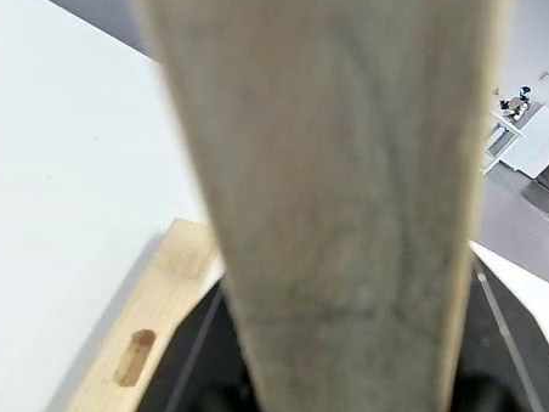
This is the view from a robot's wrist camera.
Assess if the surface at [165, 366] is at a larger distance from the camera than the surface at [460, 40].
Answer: Yes
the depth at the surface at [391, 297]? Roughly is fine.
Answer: The camera is 50 millimetres from the surface at [391, 297].
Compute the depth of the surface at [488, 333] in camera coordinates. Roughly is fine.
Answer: 56 millimetres.
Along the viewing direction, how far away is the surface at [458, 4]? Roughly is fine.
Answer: The camera is 36 millimetres from the surface at [458, 4].
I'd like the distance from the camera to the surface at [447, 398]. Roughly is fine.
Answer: It's about 55 millimetres away.
